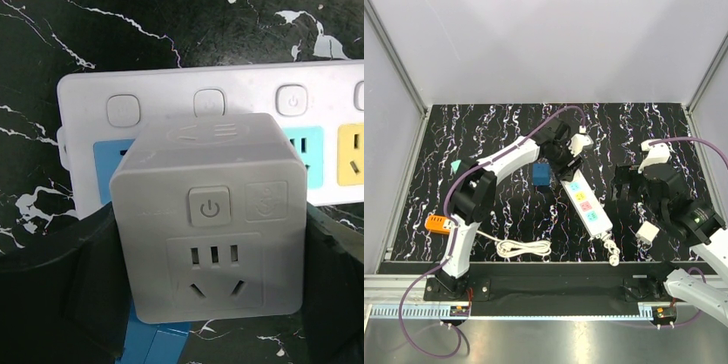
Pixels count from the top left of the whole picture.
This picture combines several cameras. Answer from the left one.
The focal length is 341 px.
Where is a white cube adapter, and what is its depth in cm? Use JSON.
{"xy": [207, 217], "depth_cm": 10.2}
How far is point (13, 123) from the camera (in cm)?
18.9
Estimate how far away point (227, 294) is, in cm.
11.1
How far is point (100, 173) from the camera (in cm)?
16.9
